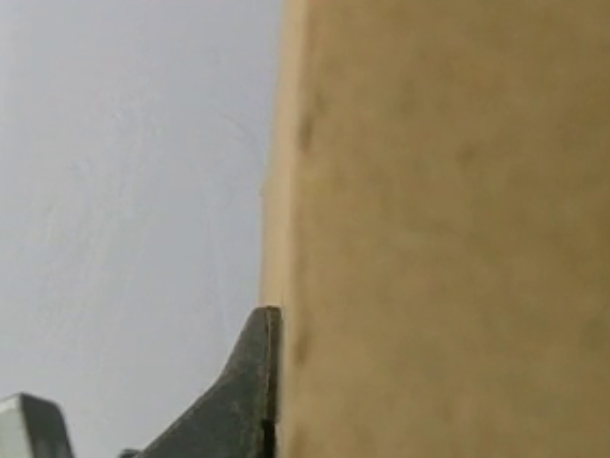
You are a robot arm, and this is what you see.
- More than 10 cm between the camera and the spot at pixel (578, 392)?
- no
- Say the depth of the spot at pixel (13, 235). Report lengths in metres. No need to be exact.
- 0.70 m or so.
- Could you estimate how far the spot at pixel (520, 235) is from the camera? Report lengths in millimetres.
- 66 mm from the camera.
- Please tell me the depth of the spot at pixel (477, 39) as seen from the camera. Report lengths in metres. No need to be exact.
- 0.07 m.
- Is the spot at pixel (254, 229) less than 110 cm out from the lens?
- yes
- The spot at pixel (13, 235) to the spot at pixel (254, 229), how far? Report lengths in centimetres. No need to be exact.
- Close to 20 cm.
